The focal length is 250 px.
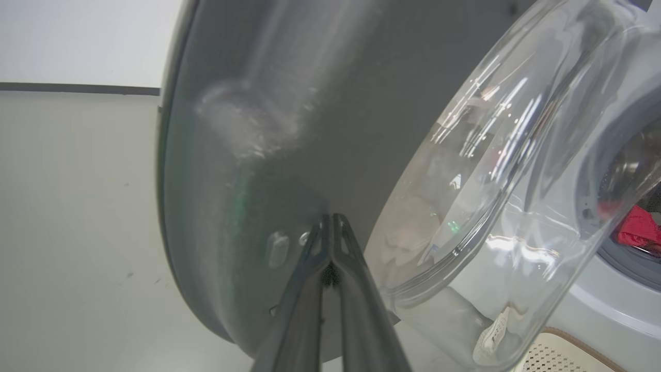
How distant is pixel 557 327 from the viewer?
0.489 m

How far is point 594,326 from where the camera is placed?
440 mm

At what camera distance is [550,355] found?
0.506m

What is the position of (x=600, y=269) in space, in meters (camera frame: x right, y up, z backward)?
(0.471, -0.116, -0.415)

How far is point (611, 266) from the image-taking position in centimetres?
40.4

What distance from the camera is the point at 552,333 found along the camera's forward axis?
489mm

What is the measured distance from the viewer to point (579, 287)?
1.457 ft

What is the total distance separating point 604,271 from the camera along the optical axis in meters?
0.411

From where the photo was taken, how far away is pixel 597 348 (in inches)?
17.85

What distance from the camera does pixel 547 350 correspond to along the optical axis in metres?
0.508
